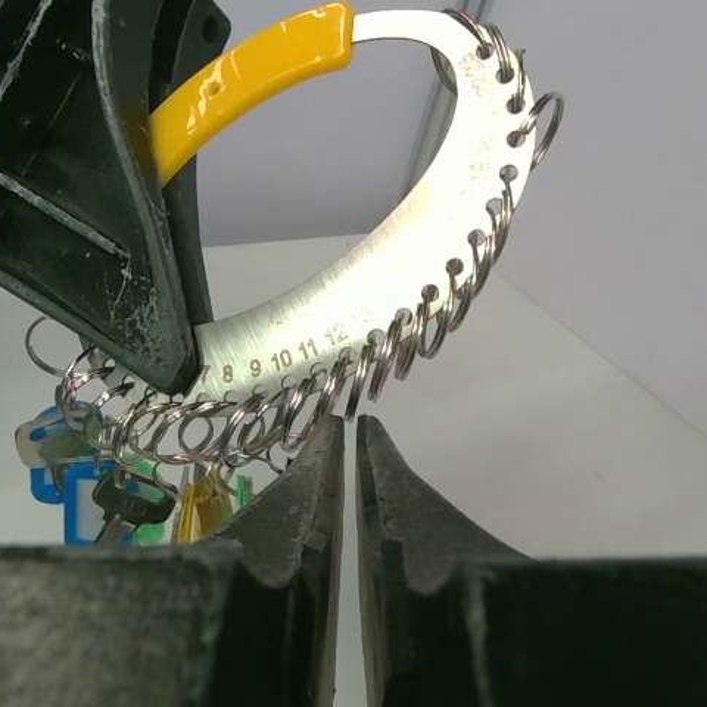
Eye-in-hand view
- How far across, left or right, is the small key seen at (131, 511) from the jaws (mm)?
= 65 left
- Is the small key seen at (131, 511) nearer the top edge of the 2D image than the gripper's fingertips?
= no
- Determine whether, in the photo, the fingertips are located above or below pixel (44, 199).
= below
